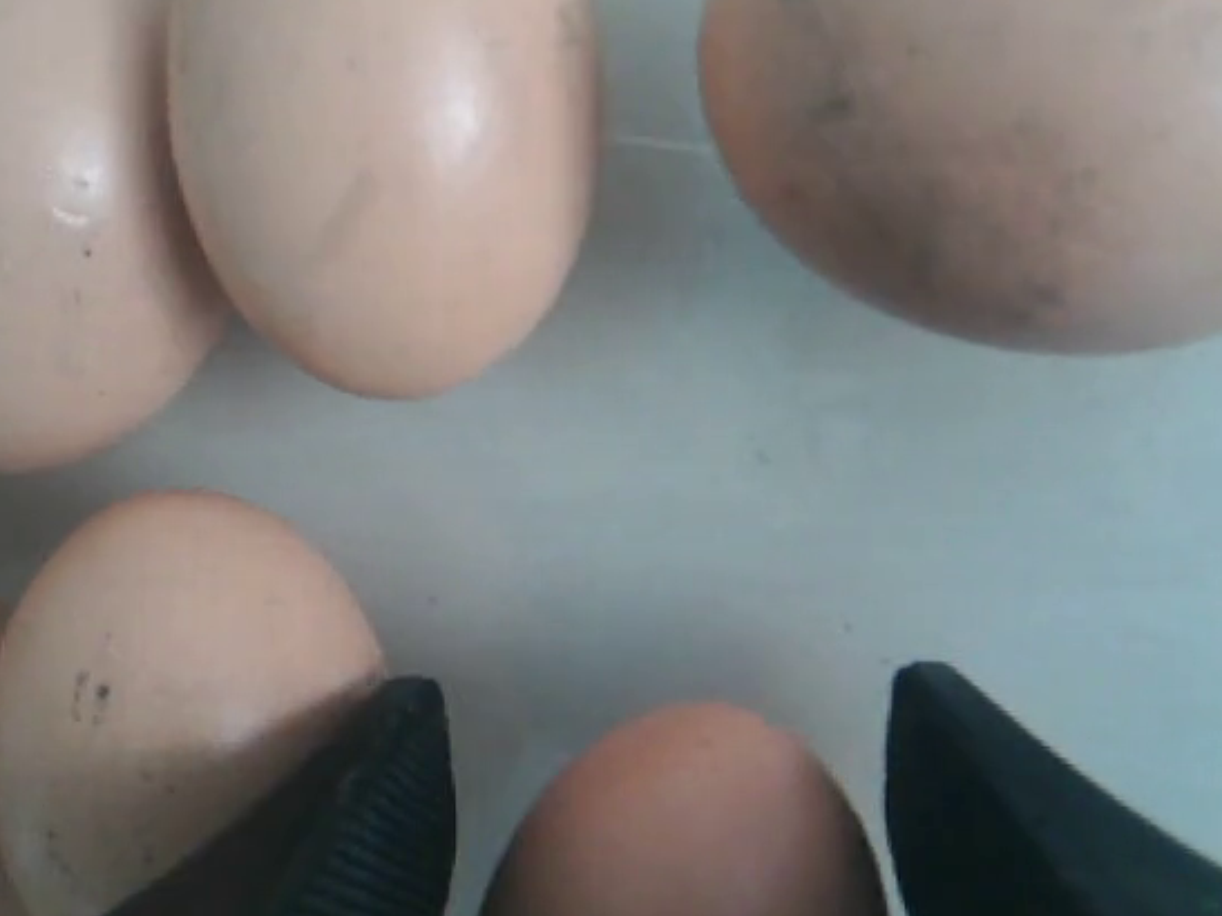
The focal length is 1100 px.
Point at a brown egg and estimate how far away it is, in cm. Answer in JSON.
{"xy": [689, 881], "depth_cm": 9.5}
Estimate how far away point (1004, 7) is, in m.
0.08
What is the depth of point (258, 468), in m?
0.15
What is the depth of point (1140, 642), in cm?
12.7
